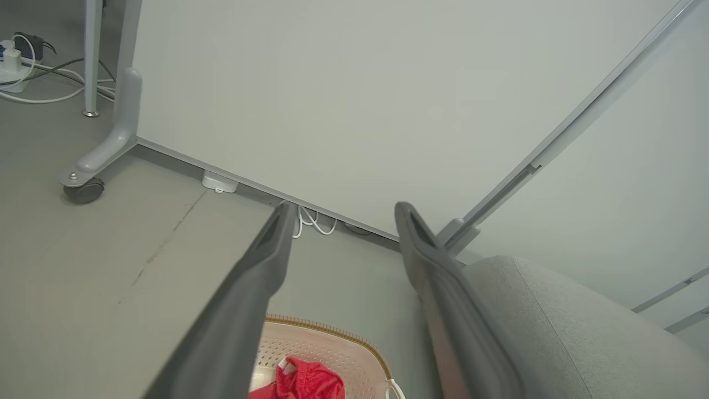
From the camera's point of view, is the basket near (332,347) more than 110 centimeters away?
Answer: nope
Determine whether the point at (472,138) is located at a distance greater than 120 centimeters from the camera.
Answer: nope
Out of the point at (555,319) and the point at (291,124), which is closer in? Use a full sentence.
Answer: Depth-wise, of the point at (555,319) and the point at (291,124), the nearer is the point at (555,319).
I need to know which of the point at (66,180) and the point at (557,86) is farther from the camera. Use a full sentence.
Answer: Between the point at (66,180) and the point at (557,86), the object deeper in the scene is the point at (557,86).
Between the point at (557,86) and the basket near (332,347), how far is it? Use a full sentence.
Answer: The vector from the basket near (332,347) to the point at (557,86) has a length of 76.1 centimeters.
i need the depth for the point at (289,119)
Use a full sentence.
Answer: The distance between the lens and the point at (289,119) is 65.0 centimeters.
For this image, determine the depth of the point at (571,135). Tell me briefly.
Answer: The point at (571,135) is at a depth of 71.2 centimeters.
